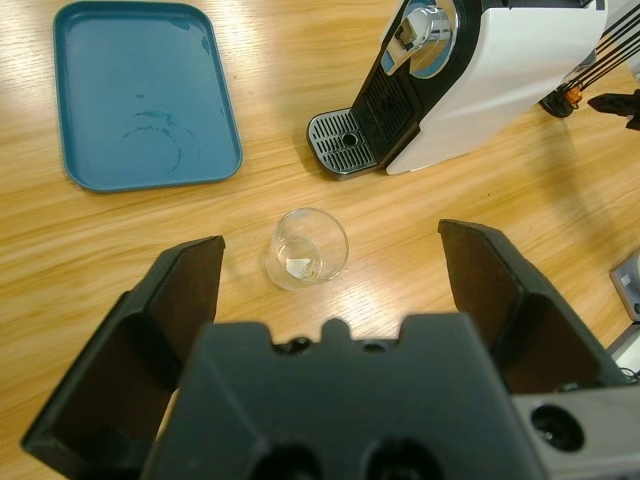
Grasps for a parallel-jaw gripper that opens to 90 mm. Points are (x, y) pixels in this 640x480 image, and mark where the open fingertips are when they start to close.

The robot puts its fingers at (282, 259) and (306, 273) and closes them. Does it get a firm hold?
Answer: No

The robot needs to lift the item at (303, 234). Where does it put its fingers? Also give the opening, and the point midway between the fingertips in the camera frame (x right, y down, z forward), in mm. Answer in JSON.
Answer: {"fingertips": [[271, 228], [328, 286]], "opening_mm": 90, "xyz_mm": [-30, -2, 327]}

